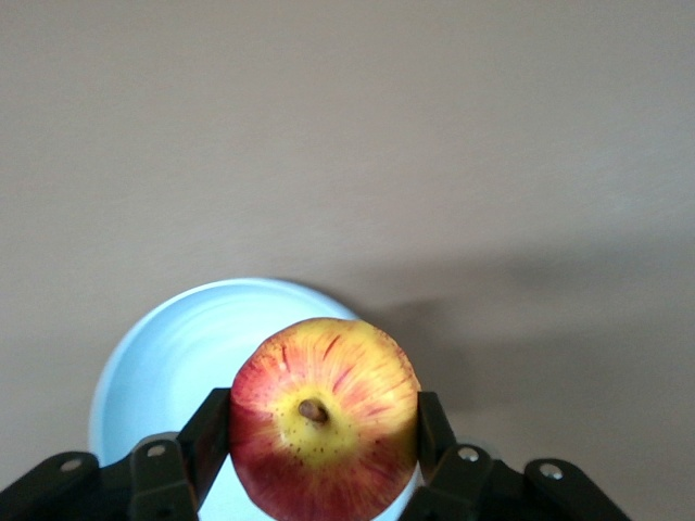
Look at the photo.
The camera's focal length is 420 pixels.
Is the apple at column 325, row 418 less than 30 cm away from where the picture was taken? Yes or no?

Yes

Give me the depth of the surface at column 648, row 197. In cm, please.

25.8 cm

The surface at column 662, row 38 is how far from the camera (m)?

0.258 m

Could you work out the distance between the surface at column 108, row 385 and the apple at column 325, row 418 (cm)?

19.1 cm

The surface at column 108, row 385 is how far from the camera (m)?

0.259 m

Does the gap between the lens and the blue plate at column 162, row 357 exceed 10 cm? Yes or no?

Yes

